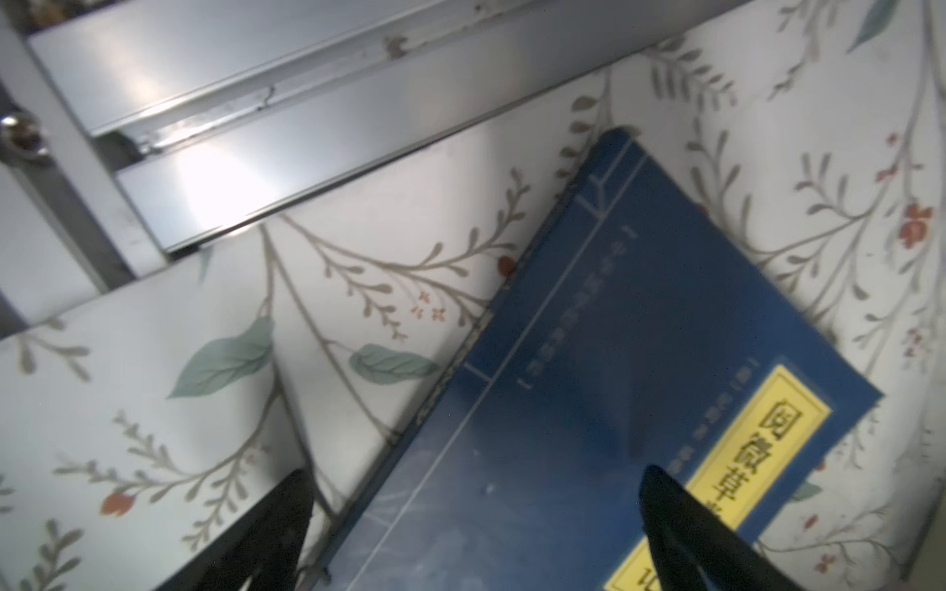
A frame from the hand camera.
I'm the arm. In my wrist camera, how far is the aluminium rail at (307,127) above or below where I'm pointing (cm)? up: 8.6 cm
what's the forward distance to the aluminium rail at (307,127) from the fingertips along the gripper's pointing direction
I need it in cm. 2.6 cm
teleop check: sideways distance from claw to the aluminium rail at (307,127) (cm)? left: 4.0 cm
